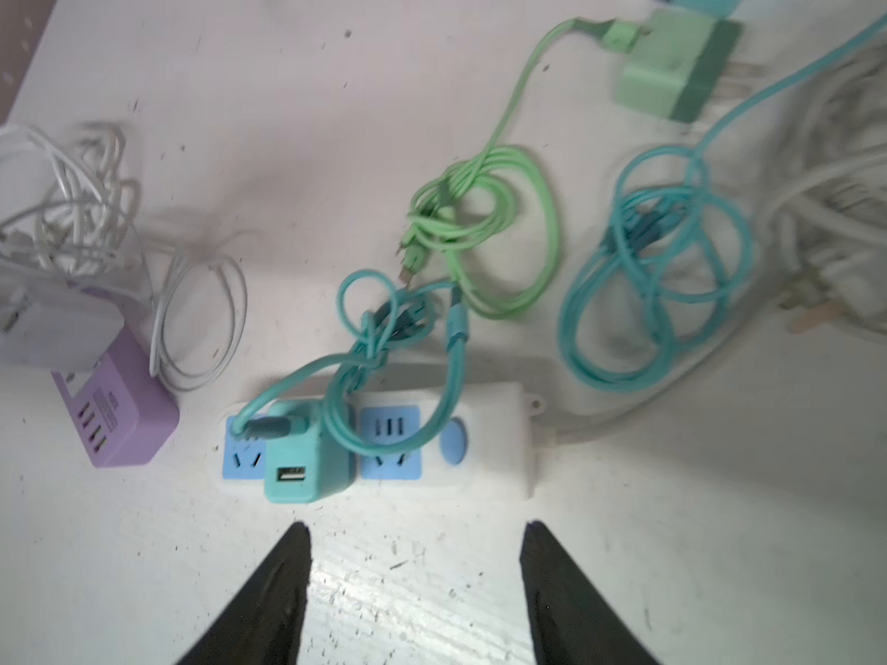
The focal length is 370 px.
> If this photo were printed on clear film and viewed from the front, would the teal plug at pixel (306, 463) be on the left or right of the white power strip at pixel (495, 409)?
Left.
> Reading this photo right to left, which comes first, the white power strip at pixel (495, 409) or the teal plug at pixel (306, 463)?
The white power strip.
